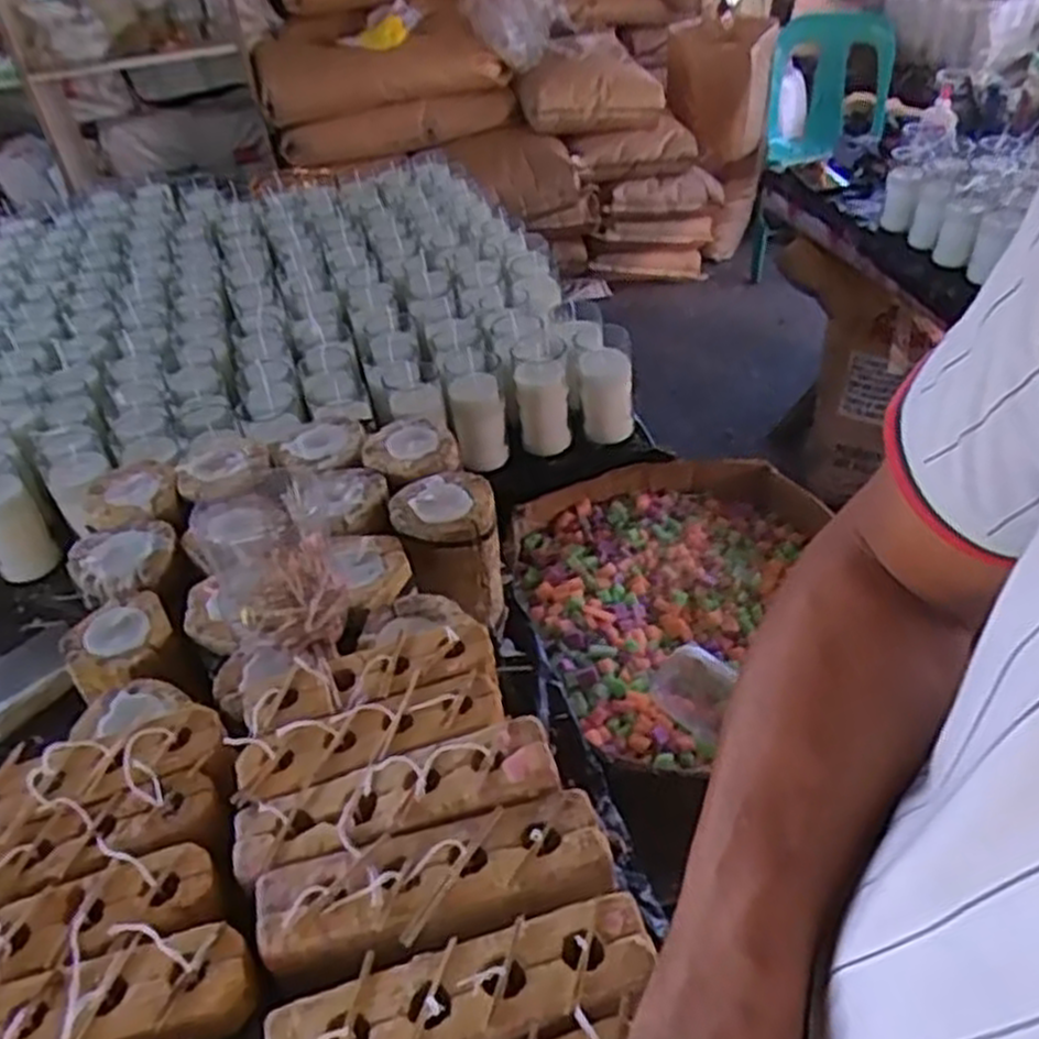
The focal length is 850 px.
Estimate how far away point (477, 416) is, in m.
1.002
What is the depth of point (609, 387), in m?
1.021
